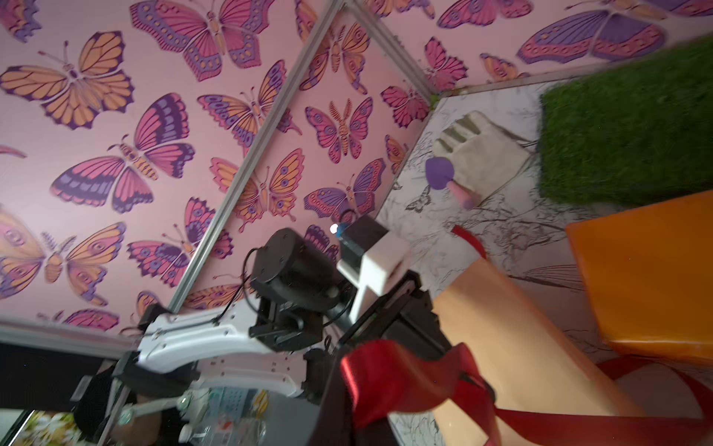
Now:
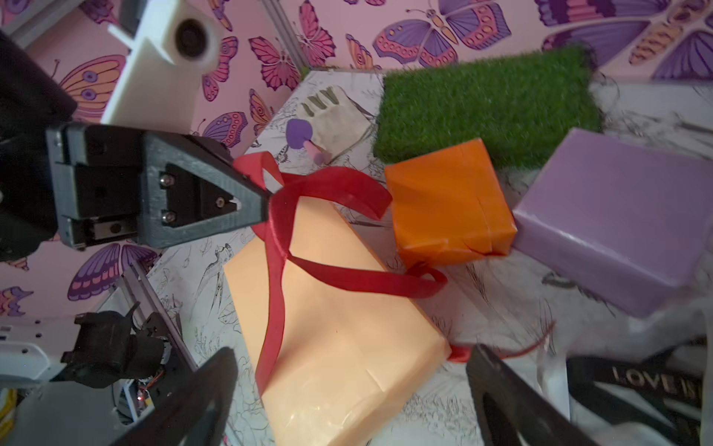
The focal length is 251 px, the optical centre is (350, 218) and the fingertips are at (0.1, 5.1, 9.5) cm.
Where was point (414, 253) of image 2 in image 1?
[634, 349]
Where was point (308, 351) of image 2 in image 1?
out of view
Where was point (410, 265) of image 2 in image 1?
[622, 354]
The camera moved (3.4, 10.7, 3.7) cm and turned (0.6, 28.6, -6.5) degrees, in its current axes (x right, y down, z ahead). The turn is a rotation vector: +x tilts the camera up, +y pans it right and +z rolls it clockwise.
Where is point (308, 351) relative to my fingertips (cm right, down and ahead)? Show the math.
In image 1: out of view, so can't triangulate
Depth by eye ≈ 23.4 cm
Right of the camera ≈ -3.9 cm
Down from the camera ≈ 11.5 cm
Offset = (right, down, depth) - fingertips = (-3.9, 11.5, 23.4) - (0.1, 5.1, 9.5) = (-4.0, 6.4, 13.9) cm
Between the fingers? no
